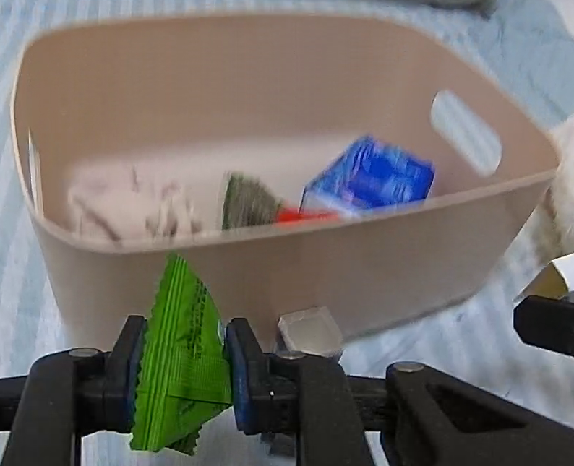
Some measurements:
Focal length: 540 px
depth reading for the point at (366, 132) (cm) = 44.4
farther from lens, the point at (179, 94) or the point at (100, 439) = point at (179, 94)
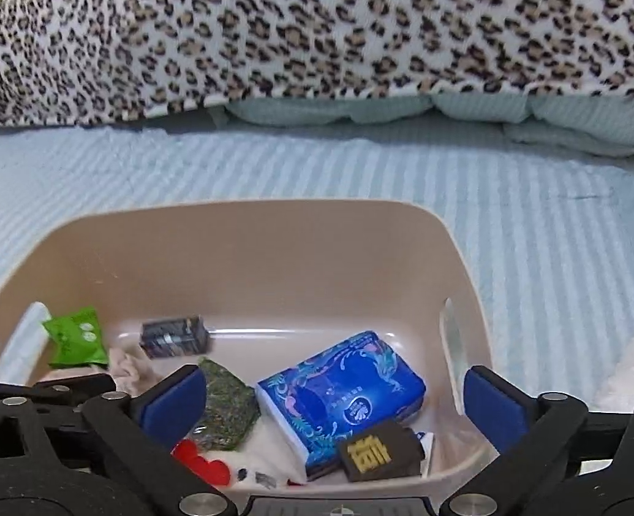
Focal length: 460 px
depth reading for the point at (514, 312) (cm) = 35.6
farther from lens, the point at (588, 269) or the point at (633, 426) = point at (588, 269)
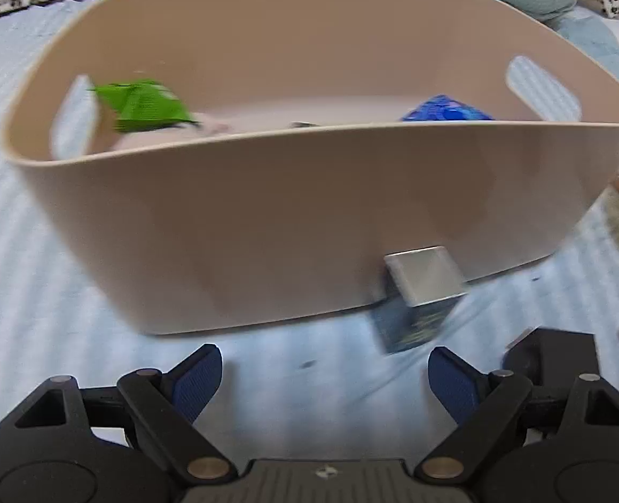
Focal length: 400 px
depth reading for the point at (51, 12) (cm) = 42.0
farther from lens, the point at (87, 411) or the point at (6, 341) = point at (6, 341)
